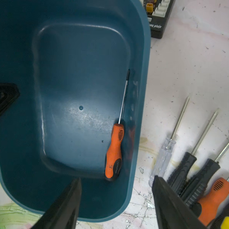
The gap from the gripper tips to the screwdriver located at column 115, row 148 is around 0.094 m.
